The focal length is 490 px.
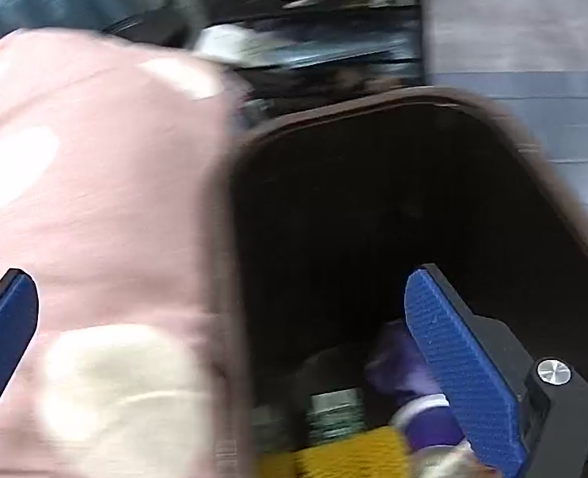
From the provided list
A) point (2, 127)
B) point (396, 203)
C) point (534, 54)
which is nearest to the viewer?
point (2, 127)

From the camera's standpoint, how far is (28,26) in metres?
0.912

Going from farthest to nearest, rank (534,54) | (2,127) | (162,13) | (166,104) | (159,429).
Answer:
1. (534,54)
2. (162,13)
3. (166,104)
4. (2,127)
5. (159,429)

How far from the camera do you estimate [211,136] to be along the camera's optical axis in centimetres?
35.8

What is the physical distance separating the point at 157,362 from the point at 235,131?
0.838ft

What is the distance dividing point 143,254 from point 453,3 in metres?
2.377

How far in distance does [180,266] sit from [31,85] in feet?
0.680

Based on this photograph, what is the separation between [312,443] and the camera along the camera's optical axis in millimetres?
444

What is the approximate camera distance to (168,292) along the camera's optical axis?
0.235m

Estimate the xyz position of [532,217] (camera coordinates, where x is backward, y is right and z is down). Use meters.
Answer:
(-0.287, 0.154, -0.007)

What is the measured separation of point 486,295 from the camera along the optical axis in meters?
0.383

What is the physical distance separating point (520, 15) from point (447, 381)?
2368mm

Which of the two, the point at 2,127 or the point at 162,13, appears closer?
the point at 2,127

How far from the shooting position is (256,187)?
0.341 metres

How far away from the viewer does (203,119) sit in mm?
364

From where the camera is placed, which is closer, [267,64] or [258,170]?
[258,170]

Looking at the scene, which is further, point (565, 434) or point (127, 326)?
point (127, 326)

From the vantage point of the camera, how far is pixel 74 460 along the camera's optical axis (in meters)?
0.148

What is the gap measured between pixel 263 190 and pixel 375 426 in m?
0.282

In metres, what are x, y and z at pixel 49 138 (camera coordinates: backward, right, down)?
(-0.274, -0.153, -0.059)

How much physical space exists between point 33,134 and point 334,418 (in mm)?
364

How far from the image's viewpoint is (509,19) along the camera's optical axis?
192.6cm

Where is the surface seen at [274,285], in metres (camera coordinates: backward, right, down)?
(-0.419, -0.016, 0.040)
